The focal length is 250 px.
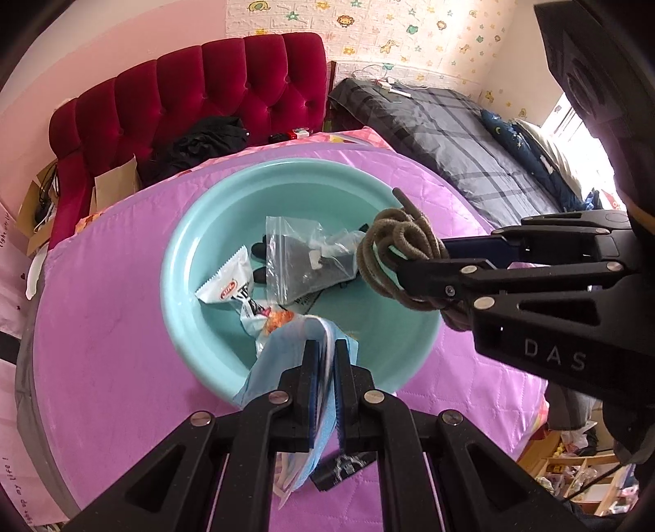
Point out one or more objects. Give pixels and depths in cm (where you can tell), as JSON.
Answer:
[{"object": "grey plaid duvet", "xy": [450, 139], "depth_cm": 94.0}, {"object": "teal basin", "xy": [196, 262], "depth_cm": 23.6}, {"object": "light blue face mask", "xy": [282, 356], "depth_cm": 12.7}, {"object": "red tufted headboard", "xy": [204, 90], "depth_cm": 69.1}, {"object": "white snack packet", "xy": [229, 282], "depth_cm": 23.7}, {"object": "coiled olive cord", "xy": [392, 242]}]

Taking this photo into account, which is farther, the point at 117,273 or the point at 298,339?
the point at 117,273

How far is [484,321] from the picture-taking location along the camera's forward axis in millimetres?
63

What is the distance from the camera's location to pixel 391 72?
1.043 meters

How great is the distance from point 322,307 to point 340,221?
0.372 ft

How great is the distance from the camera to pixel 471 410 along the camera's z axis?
0.260 meters

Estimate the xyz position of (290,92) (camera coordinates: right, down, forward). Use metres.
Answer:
(-0.140, -0.823, 0.852)

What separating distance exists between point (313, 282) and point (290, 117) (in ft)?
3.331

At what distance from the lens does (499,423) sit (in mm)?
253

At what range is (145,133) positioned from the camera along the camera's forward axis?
66.4 centimetres

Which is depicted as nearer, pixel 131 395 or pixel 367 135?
pixel 131 395

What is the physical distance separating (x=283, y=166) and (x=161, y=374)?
0.934 ft

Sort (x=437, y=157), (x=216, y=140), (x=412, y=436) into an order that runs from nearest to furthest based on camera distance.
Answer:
(x=412, y=436)
(x=216, y=140)
(x=437, y=157)

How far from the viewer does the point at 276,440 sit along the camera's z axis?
0.066m

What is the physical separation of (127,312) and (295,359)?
278 millimetres

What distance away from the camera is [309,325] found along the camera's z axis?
122 millimetres

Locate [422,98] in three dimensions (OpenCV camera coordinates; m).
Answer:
(0.572, -1.066, 1.078)

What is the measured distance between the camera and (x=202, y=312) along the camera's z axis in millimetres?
232
